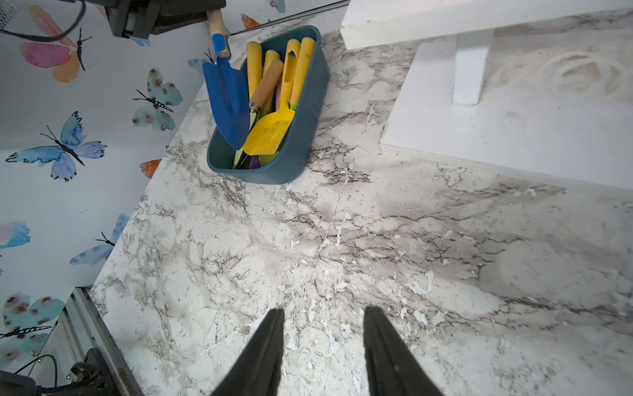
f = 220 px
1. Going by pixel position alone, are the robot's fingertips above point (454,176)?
No.
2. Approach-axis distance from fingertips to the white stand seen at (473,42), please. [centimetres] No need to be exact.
16 cm in the pointing direction.
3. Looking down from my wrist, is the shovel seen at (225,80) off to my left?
yes
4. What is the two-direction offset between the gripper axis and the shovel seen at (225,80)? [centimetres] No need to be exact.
Move the gripper 11 cm left and 9 cm up.
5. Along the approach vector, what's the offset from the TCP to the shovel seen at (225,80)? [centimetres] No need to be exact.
The shovel seen at (225,80) is 22 cm ahead.
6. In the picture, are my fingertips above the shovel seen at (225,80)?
No.
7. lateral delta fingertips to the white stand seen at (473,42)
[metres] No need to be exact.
My estimate is 0.13 m right.
